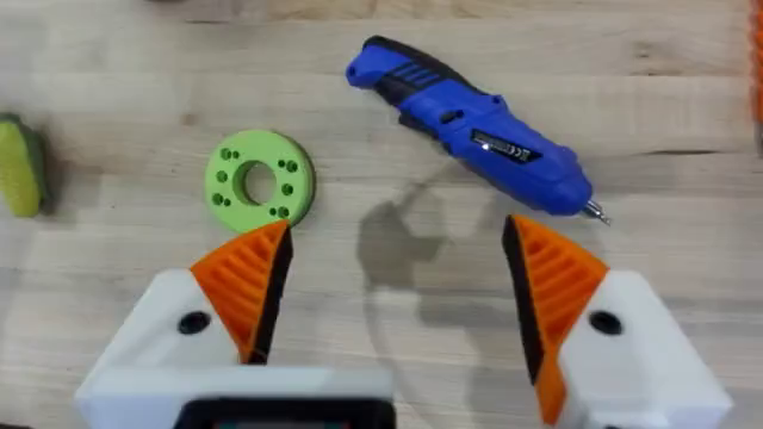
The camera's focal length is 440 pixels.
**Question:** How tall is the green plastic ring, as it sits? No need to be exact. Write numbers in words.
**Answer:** Two centimetres

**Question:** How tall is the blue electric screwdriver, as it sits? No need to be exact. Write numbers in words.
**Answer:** Four centimetres

